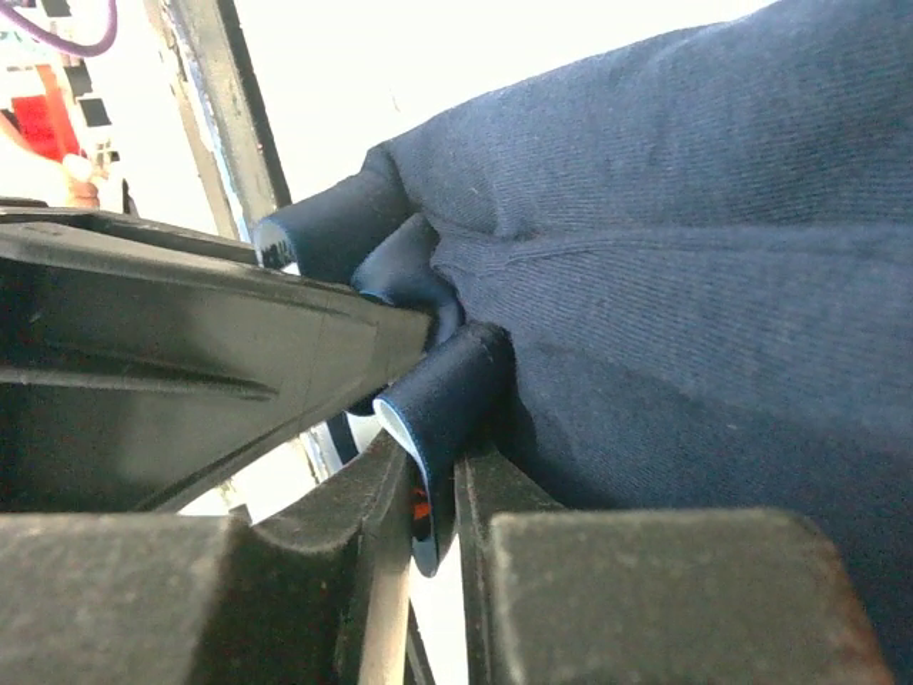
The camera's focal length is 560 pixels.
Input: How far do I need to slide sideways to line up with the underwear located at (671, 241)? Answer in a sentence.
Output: The arm's lateral step to align the jaws with the underwear located at (671, 241) is 36 mm to the right.
